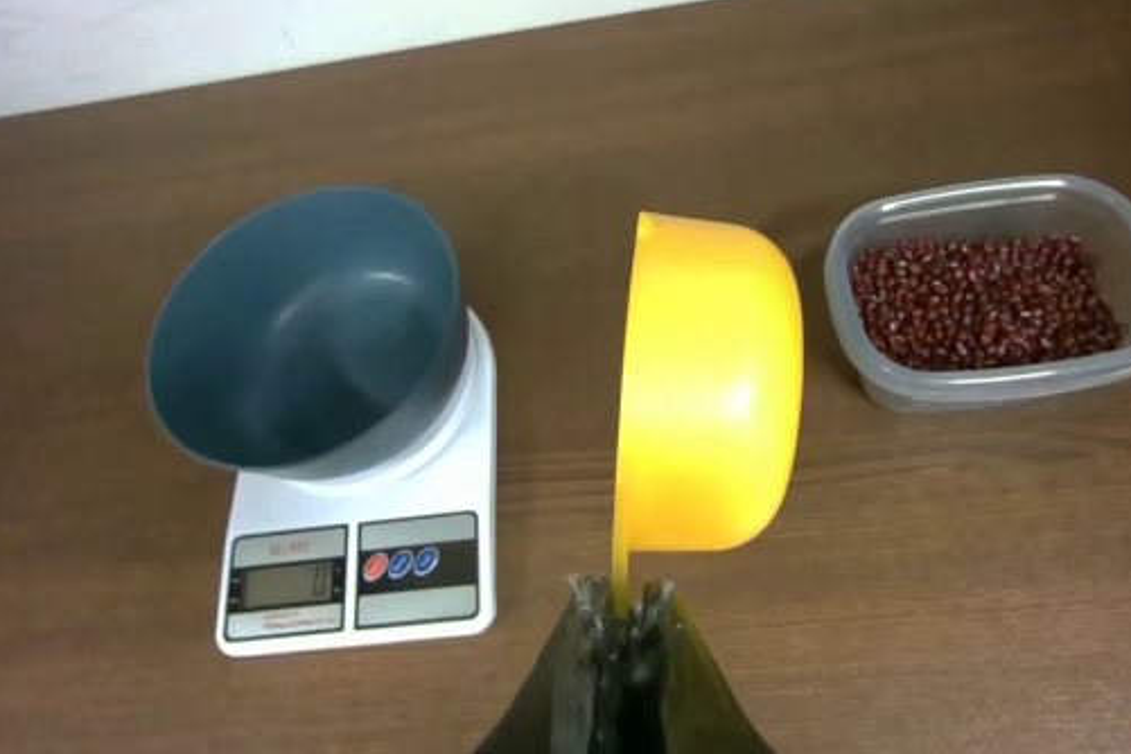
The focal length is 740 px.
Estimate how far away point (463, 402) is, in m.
0.416
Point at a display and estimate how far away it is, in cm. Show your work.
Position in the image: (296, 583)
Opposite edges: (245, 590), (330, 580)
Size in the image = √((330 - 245)² + (590 - 580)²) = 86 px
Real size ≈ 4.8 cm
Distance = focal length × real size / size in the image = 740 × 4.8 / 86 = 41.3 cm
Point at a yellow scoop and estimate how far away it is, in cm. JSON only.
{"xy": [719, 425], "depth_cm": 9.6}
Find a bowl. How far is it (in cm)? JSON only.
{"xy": [1044, 204], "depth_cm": 39.4}
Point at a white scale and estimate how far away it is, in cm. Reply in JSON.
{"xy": [362, 549], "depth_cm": 39.8}
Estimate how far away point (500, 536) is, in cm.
41.2
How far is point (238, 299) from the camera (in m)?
0.421
